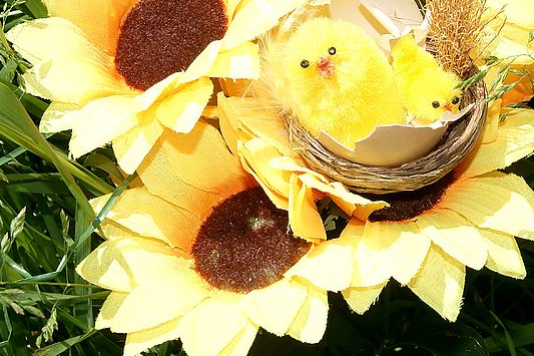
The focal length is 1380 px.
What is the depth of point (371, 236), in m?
0.46
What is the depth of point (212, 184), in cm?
48.8
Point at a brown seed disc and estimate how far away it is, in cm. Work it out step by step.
Location: (245, 244)
Opposite edges: (194, 266), (287, 226)
Size in pixels = sqrt((287 - 194)^2 + (266 - 226)^2) = 101 px
Real size ≈ 3.4 cm
Depth = focal length * real size / size in pixels = 1380 * 3.4 / 101 = 46.5 cm
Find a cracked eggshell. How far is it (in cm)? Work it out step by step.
Location: (394, 142)
Opposite edges: (330, 150), (470, 108)
Size in pixels = sqrt((470 - 330)^2 + (150 - 108)^2) = 146 px
Real size ≈ 4.8 cm
Depth = focal length * real size / size in pixels = 1380 * 4.8 / 146 = 45.4 cm
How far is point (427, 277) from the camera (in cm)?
45.6
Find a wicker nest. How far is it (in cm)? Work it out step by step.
Location: (404, 171)
Opposite edges: (312, 167), (480, 133)
Size in pixels = sqrt((480 - 312)^2 + (167 - 133)^2) = 171 px
Real size ≈ 5.7 cm
Depth = focal length * real size / size in pixels = 1380 * 5.7 / 171 = 46.0 cm
